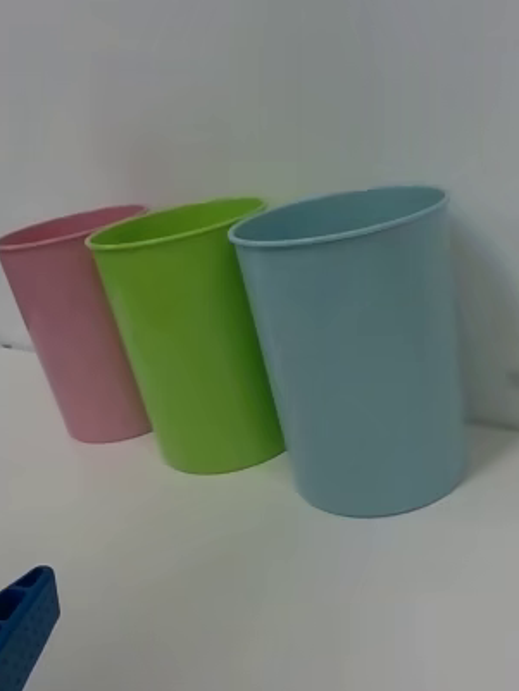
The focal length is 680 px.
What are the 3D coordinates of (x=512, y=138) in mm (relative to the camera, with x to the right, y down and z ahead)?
(188, -153, 499)

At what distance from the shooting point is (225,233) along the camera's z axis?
55.5 centimetres

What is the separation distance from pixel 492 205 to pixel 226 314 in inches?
9.07

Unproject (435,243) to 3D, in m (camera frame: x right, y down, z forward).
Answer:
(0.119, -0.069, 0.457)

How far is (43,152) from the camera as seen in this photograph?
878 mm

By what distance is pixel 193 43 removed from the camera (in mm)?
656

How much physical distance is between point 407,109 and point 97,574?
1.439 ft

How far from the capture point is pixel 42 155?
88.4 cm

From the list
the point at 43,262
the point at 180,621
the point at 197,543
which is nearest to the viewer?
the point at 180,621

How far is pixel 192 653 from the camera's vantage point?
0.421 meters

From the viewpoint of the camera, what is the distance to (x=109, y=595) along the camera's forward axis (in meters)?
0.494

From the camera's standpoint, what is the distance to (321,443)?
50.4cm

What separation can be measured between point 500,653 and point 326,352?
21.8 cm

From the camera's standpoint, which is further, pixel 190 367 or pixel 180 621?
pixel 190 367

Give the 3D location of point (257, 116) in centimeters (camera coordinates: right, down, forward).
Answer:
(-0.1, -21.1, 64.0)

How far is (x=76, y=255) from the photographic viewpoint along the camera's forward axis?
65.8 cm

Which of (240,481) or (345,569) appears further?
(240,481)

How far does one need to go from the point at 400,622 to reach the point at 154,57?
0.573 metres

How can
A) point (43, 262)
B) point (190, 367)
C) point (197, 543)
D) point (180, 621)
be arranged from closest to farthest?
point (180, 621) < point (197, 543) < point (190, 367) < point (43, 262)

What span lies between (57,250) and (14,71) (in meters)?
0.325

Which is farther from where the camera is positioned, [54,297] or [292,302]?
[54,297]

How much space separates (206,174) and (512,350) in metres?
0.356

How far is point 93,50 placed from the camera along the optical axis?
2.447 feet
